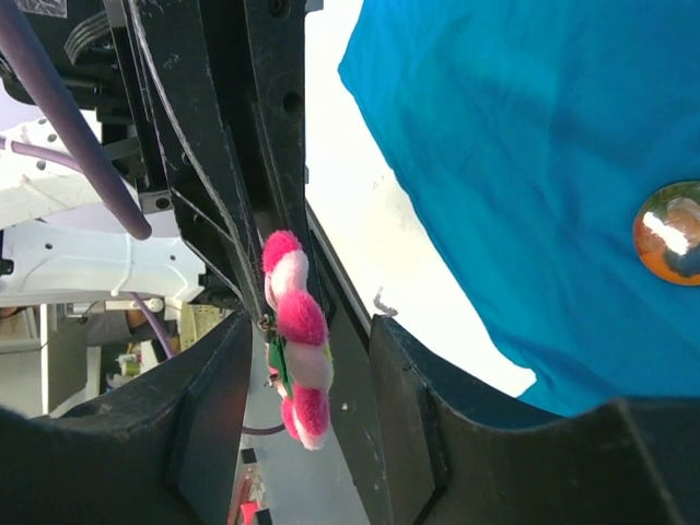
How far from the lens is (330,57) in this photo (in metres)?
0.53

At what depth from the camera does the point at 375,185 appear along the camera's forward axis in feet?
1.49

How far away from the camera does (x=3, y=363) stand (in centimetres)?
277.2

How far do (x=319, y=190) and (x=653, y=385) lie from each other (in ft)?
1.38

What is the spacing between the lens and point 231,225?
0.17 m

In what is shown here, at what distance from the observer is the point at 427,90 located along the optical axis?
0.37 m

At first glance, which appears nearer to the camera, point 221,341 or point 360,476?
point 221,341

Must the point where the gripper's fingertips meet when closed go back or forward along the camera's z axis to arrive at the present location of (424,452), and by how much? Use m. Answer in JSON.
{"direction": "back", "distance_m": 0.075}

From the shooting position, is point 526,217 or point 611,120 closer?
point 611,120

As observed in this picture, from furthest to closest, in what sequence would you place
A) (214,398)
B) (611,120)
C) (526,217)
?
(526,217), (611,120), (214,398)

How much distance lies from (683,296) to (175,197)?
0.22m

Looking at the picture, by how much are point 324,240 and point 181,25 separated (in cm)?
42.5

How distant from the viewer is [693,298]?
8.14 inches

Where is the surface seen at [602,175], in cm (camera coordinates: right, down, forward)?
(12.5, -4.3, 24.2)

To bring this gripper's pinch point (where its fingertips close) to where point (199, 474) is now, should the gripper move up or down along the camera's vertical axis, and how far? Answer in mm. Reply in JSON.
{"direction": "down", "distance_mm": 17}

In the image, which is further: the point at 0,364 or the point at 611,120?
the point at 0,364

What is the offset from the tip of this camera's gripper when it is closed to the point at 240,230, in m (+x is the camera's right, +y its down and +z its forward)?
(-0.026, -0.029, 0.015)

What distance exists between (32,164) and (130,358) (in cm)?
293.1

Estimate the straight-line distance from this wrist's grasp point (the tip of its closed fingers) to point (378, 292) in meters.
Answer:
0.31

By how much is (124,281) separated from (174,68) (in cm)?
37.5

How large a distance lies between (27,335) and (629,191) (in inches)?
131.38

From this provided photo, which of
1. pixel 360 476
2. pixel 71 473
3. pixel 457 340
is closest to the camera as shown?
pixel 71 473

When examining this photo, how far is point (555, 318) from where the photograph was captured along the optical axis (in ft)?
0.89

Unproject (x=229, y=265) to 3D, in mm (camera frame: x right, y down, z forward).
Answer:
(-51, 1, 196)

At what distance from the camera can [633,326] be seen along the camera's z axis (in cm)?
23.1

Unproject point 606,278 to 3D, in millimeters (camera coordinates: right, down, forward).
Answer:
(126, 8, 241)

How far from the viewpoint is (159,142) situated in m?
0.19
